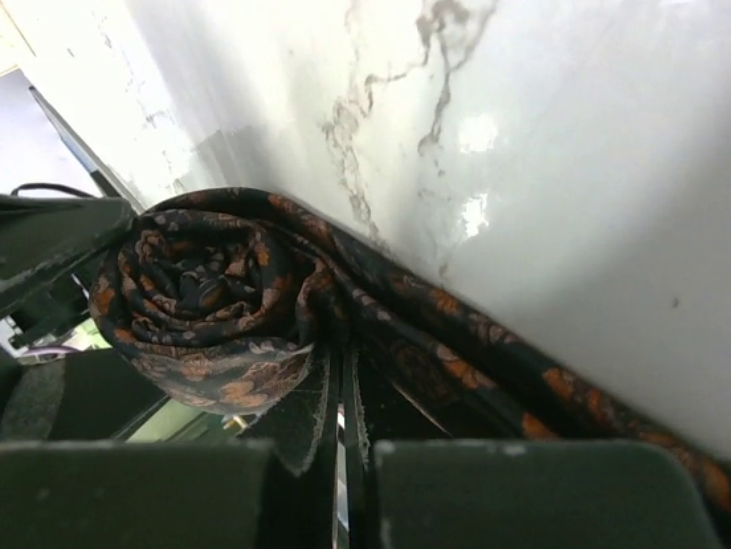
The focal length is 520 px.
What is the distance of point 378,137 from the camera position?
0.276 feet

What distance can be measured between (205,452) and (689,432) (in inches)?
2.51

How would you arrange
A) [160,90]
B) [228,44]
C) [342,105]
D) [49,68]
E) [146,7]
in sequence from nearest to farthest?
[342,105] → [228,44] → [146,7] → [160,90] → [49,68]

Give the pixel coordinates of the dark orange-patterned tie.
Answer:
(215, 306)

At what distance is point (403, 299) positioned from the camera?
10.5 centimetres

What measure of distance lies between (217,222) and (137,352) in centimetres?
4.0

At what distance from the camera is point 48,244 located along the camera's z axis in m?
0.14

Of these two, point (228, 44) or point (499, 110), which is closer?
point (499, 110)

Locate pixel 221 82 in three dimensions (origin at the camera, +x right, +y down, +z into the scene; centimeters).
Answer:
(-3.5, -4.6, 12.4)

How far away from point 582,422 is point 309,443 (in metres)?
0.04

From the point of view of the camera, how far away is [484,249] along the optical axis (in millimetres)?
80

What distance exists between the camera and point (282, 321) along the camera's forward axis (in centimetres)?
13.0

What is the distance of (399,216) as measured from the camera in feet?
0.31

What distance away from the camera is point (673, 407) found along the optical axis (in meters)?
0.07

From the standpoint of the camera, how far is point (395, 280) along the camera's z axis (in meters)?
0.11

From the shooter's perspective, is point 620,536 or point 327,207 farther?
point 327,207

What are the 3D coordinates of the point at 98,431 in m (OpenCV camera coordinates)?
(-0.099, 0.058, 0.188)

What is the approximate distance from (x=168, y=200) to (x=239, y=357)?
0.194ft
